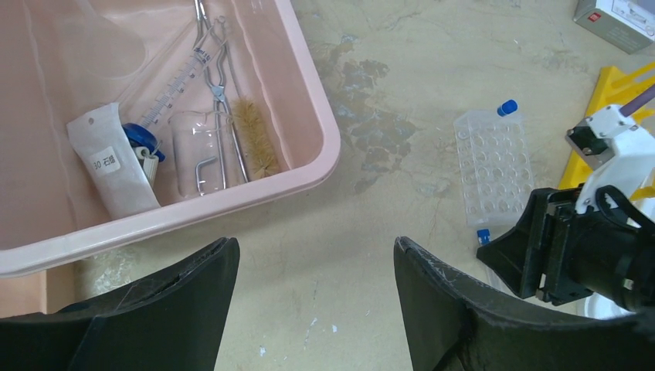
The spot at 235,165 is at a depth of 338 mm.
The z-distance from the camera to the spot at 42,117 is 263 mm.
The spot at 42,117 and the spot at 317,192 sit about 244 mm from each other.
